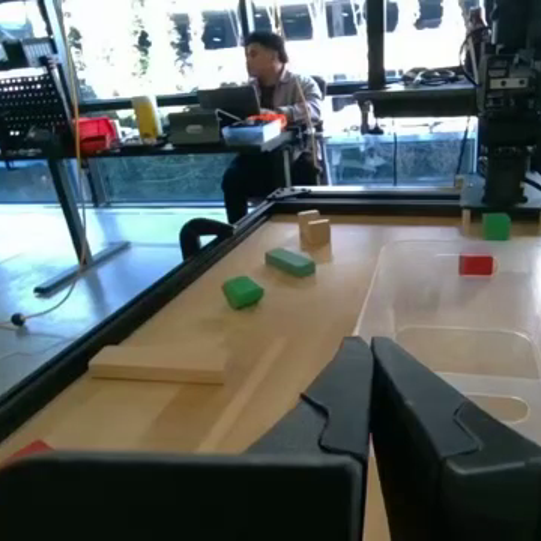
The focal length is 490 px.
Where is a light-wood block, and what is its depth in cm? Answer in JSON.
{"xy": [185, 362], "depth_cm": 40.5}
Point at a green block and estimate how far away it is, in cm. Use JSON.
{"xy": [292, 262], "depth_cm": 58.3}
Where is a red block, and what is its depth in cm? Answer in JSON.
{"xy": [475, 263], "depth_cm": 42.2}
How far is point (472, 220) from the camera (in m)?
0.71
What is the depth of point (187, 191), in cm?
415.3
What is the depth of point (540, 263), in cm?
39.6
